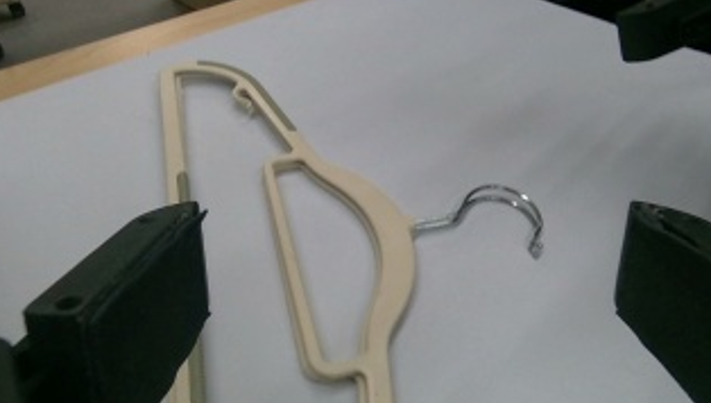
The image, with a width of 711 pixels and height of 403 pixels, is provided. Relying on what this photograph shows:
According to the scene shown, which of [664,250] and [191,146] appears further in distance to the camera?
[191,146]

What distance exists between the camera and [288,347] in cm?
22.9

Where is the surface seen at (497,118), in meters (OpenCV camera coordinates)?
(0.108, -0.063, 0.374)

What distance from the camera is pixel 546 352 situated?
231mm

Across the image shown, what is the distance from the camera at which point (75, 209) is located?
0.948ft

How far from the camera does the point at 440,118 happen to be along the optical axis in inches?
14.62

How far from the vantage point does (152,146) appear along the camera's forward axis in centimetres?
33.5

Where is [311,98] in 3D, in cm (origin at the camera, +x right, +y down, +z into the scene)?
(-3.5, -8.1, 38.6)

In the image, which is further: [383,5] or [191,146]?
[383,5]

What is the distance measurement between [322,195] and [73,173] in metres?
0.16

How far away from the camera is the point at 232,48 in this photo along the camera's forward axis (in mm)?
441

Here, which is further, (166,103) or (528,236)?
(166,103)

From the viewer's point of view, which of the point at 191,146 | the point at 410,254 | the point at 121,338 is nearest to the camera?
the point at 121,338

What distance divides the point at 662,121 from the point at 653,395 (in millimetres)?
244

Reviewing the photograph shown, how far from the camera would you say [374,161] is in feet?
1.09

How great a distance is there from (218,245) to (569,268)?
19.4cm

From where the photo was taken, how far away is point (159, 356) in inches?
3.06

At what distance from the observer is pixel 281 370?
221 millimetres

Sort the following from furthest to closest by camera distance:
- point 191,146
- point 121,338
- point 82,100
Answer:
1. point 82,100
2. point 191,146
3. point 121,338

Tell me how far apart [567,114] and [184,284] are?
0.36 meters

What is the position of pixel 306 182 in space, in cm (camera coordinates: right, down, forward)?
(-3.1, -1.2, 31.4)

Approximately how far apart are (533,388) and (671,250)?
161 mm

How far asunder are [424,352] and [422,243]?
69mm
